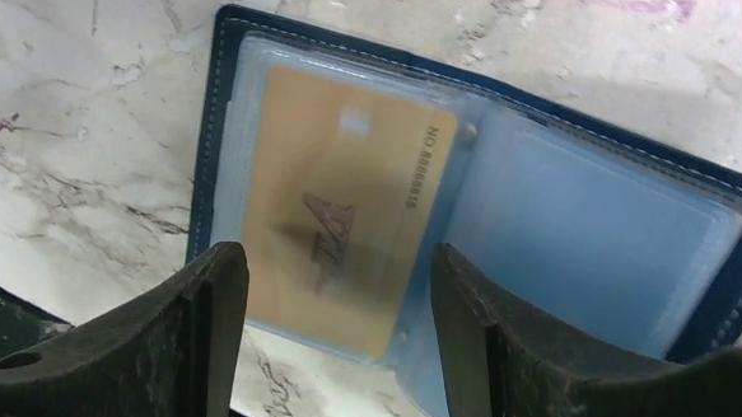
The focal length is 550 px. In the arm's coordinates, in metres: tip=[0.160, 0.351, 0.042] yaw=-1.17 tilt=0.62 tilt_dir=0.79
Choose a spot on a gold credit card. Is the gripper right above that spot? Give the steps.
Gold credit card: at (348, 207)
Spot straight below the gripper: (349, 237)
Gap right in the image ≈ 0.000 m
Gap up in the image ≈ 0.009 m
Image right, in the arm's axes = (cos(yaw), sin(yaw)) = (cos(-1.17), sin(-1.17)) = (0.390, -0.921)
Image up, in the arm's axes = (-sin(yaw), cos(yaw)) = (0.921, 0.390)
Move = gap right × image right + gap up × image up = 0.000 × (0.390, -0.921) + 0.009 × (0.921, 0.390) = (0.008, 0.004) m
Target = tip + move = (0.160, 0.351) + (0.008, 0.004) = (0.168, 0.355) m
Distance to move = √(0.008² + 0.004²) = 0.009 m
Lined up (within 0.02 m)? 0.009 < 0.02, so yes
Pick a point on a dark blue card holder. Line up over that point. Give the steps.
Dark blue card holder: at (500, 207)
Spot straight below the gripper: (349, 237)
Gap right in the image ≈ 0.042 m
Gap up in the image ≈ 0.013 m
Image right, in the arm's axes = (cos(yaw), sin(yaw)) = (cos(-1.17), sin(-1.17)) = (0.390, -0.921)
Image up, in the arm's axes = (-sin(yaw), cos(yaw)) = (0.921, 0.390)
Move = gap right × image right + gap up × image up = 0.042 × (0.390, -0.921) + 0.013 × (0.921, 0.390) = (0.028, -0.034) m
Target = tip + move = (0.160, 0.351) + (0.028, -0.034) = (0.188, 0.317) m
Distance to move = √(0.028² + (-0.034)²) = 0.044 m
Lined up before moving (within 0.02 m)? 0.044 ≥ 0.02, so no
